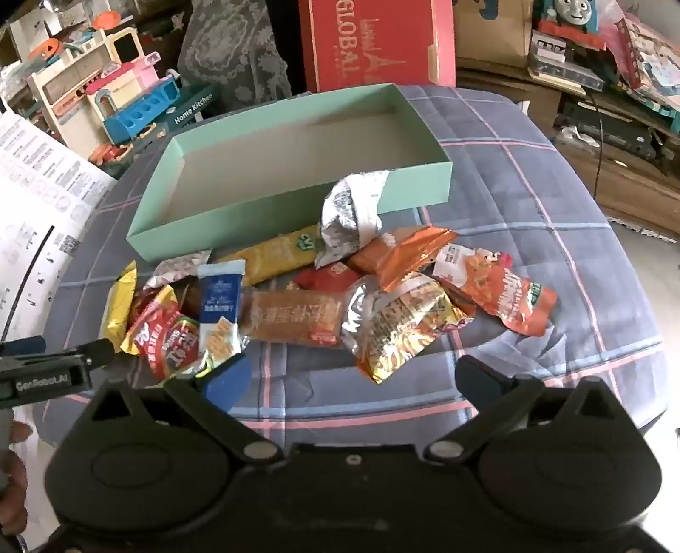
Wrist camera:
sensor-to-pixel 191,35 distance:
0.864 metres
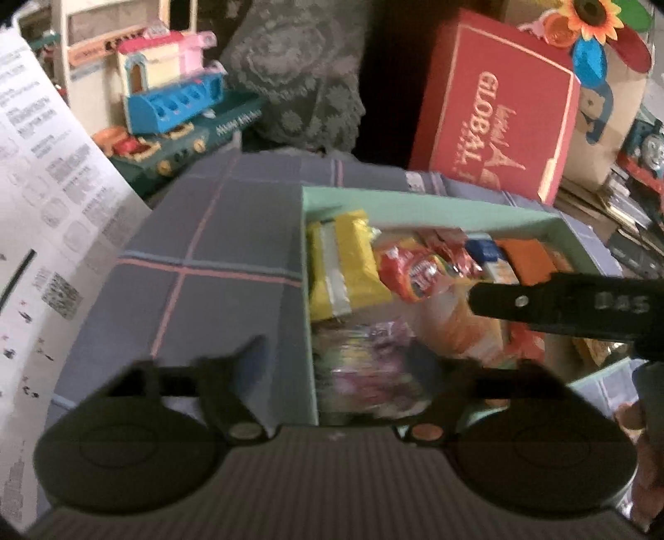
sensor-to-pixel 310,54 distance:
0.760 metres
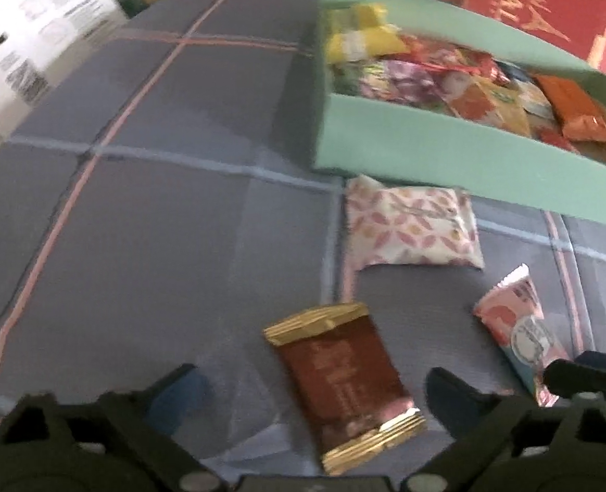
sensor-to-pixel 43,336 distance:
0.154 metres
